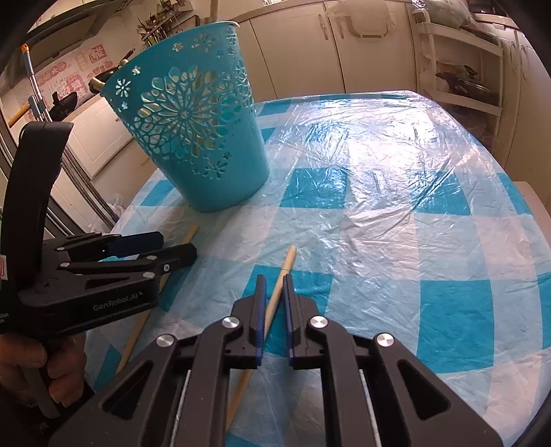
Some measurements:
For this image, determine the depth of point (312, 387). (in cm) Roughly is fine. 8 centimetres.
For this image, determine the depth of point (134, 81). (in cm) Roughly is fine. 9 centimetres.
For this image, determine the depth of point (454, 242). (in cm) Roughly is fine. 11 centimetres.
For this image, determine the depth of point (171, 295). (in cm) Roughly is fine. 15 centimetres.
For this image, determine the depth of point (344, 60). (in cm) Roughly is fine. 70 centimetres.
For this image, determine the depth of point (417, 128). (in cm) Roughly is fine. 20 centimetres.
